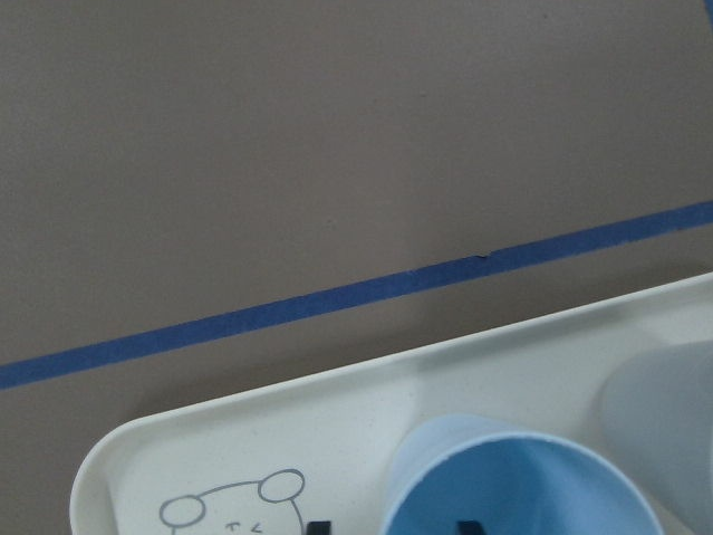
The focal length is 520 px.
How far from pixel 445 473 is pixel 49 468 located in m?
0.16

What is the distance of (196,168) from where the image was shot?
0.23 meters

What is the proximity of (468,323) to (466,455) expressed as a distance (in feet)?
0.18

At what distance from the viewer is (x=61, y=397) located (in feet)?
0.71

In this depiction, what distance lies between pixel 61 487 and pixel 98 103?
165 millimetres

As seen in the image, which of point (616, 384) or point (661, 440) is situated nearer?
point (661, 440)

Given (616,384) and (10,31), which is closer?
(616,384)

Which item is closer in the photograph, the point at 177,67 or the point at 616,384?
the point at 616,384

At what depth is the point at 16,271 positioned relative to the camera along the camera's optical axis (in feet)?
0.73

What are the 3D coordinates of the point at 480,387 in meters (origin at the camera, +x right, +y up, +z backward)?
(0.052, -0.050, -0.216)

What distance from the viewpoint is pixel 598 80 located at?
0.767 ft

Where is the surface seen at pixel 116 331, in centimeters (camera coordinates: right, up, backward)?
(-10.2, -2.7, -22.0)

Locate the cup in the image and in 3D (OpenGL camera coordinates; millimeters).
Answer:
(524, 490), at (67, -89, -207)

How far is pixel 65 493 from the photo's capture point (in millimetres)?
213

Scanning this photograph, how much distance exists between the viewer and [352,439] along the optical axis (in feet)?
0.70

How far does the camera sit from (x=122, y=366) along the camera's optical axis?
0.718ft

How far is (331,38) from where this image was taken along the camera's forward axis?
0.23 metres

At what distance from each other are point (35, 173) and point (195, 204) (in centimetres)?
7.2
